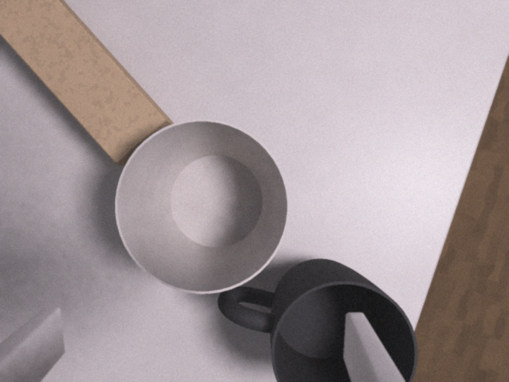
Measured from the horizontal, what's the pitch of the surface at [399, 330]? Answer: 89°.
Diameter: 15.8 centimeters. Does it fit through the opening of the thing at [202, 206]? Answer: No.
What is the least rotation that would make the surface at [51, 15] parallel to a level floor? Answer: 0°.
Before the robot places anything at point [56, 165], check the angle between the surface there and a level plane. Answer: 0°.
